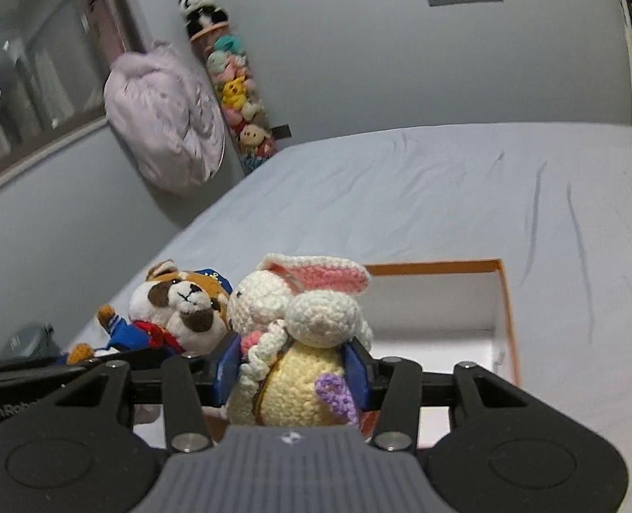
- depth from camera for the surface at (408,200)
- 69.5 cm
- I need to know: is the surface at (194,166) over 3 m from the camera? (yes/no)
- no
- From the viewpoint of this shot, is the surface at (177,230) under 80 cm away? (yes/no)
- no
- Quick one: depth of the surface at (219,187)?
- 198.7 cm
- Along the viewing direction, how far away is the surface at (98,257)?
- 132.5 cm
